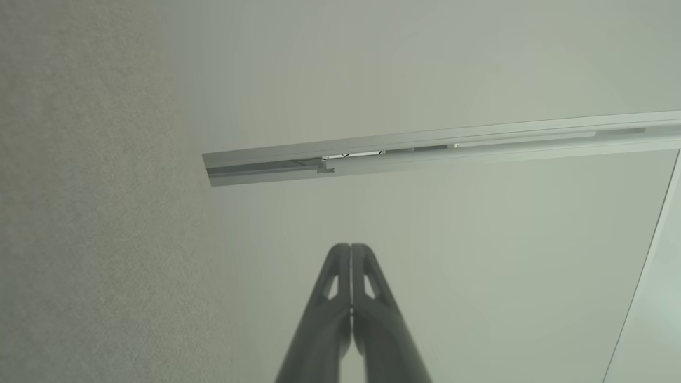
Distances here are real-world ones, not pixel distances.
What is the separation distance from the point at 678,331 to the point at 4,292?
1392 mm

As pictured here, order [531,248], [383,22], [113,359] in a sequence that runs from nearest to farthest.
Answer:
[113,359] → [383,22] → [531,248]

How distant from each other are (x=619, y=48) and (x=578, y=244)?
420 millimetres

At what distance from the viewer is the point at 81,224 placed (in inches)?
7.37

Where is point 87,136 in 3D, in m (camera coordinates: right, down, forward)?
(-0.144, -0.031, 0.203)

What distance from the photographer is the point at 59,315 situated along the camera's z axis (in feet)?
0.54

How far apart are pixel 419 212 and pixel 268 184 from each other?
32.7 centimetres

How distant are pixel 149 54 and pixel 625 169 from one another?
0.89 m

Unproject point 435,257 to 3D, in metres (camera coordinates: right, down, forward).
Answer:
(0.223, 0.153, 0.784)

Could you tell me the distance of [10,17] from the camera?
0.541 ft

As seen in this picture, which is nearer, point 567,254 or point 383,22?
point 383,22

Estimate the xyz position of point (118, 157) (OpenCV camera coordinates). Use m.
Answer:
(-0.143, -0.022, 0.228)

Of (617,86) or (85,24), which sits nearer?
(85,24)

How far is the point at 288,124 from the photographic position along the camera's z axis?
2.228 feet

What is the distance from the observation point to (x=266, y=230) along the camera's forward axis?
76.3 centimetres

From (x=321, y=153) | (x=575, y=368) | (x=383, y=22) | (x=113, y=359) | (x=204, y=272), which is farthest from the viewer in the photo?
(x=575, y=368)

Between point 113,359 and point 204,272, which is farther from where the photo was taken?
point 204,272

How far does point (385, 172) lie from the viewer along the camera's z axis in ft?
2.36

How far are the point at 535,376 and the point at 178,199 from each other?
3.521 feet

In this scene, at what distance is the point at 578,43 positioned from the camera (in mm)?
634

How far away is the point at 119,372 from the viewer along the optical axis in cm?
19.4

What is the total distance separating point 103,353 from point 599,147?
2.871 ft

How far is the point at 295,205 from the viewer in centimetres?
74.5
